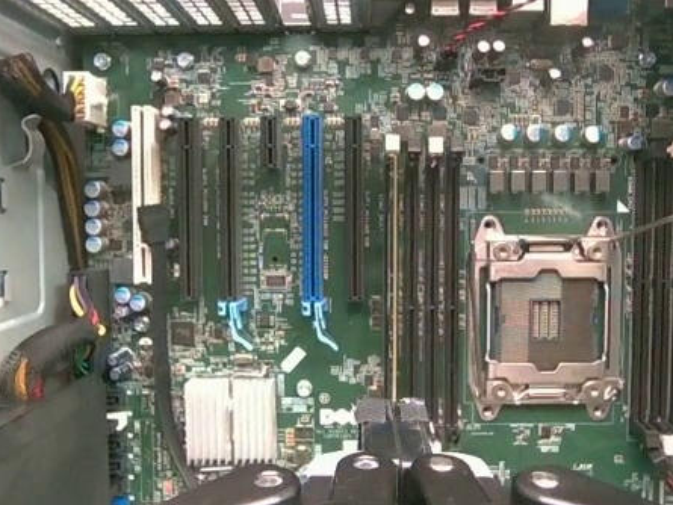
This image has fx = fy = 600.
Q1. For the point at (151, 11) and the point at (174, 404), which is farther from the camera?
A1. the point at (174, 404)

Q2. How far from the camera would you say the point at (504, 204) is?
A2. 29.8 cm

Q3. Give me the range from the camera to the point at (410, 221).
A3. 30.0 cm

Q4. From where this photo was taken, how far away is the point at (94, 408)?
A4. 28.0 cm

Q5. I'd like to know which is nearer the camera: the point at (670, 94) or the point at (52, 108).
A5. the point at (52, 108)

Q6. Between the point at (174, 404) and the point at (504, 204), what's the distance?
A6. 19.8 cm

